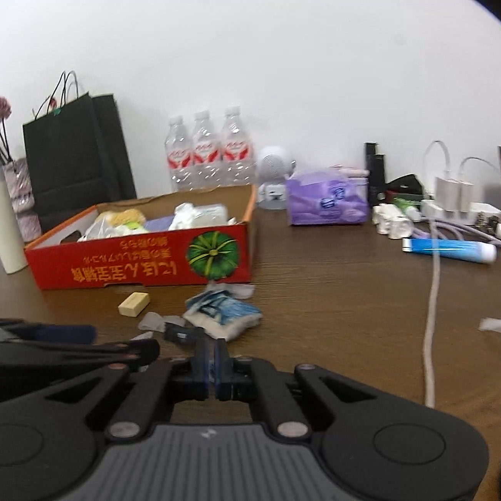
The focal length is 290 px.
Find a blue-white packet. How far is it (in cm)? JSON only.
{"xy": [223, 312], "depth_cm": 25.1}
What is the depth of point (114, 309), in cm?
31.5
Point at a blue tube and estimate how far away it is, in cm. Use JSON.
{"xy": [448, 249], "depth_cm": 29.0}
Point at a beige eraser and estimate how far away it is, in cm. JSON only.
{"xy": [133, 303], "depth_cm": 29.8}
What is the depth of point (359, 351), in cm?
20.2
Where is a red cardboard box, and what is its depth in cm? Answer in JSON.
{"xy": [140, 262], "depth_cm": 33.0}
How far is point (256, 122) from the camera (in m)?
0.559
